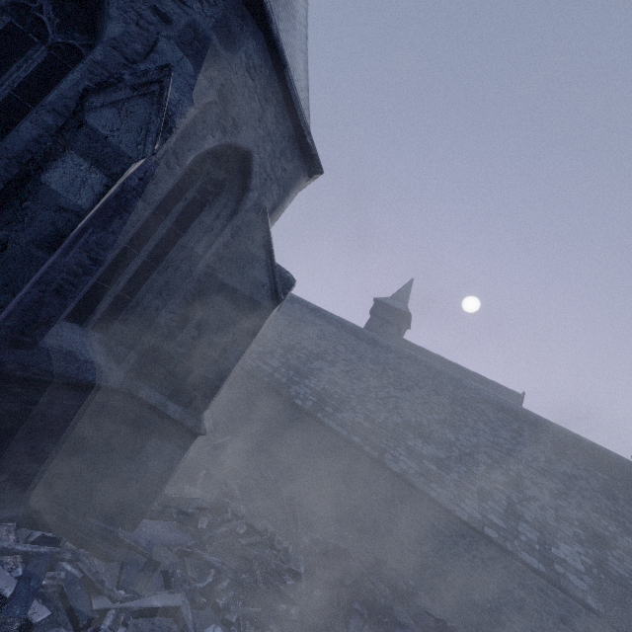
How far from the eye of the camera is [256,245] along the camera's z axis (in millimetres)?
5816

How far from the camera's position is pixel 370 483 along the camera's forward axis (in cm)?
1255

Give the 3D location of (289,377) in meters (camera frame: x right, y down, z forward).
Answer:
(-1.32, 3.11, 15.91)

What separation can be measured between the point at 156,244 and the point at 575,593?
15042 millimetres

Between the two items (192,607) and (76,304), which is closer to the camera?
(76,304)

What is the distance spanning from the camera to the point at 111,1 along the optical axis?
339 centimetres

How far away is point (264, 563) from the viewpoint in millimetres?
6445

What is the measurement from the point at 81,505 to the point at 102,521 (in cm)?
40

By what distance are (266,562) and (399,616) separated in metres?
3.78

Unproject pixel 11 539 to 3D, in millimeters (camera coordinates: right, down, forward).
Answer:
(-3947, 2898, 4094)

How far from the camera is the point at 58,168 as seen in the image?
252 cm

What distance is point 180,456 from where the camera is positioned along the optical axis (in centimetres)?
506

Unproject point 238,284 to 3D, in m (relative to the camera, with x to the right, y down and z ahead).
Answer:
(-1.40, -0.56, 5.70)

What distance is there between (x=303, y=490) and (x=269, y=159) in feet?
41.2

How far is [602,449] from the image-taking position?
52.0 feet

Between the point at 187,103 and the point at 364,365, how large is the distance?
16.1 meters

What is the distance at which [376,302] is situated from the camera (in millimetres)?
34281

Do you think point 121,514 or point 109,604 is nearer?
point 109,604

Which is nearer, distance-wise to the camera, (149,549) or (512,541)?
(149,549)

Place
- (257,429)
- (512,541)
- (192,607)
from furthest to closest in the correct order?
(257,429) > (512,541) > (192,607)

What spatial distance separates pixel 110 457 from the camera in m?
4.92

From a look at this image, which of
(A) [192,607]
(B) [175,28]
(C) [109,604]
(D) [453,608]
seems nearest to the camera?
(B) [175,28]

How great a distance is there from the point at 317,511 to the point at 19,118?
12.6 meters
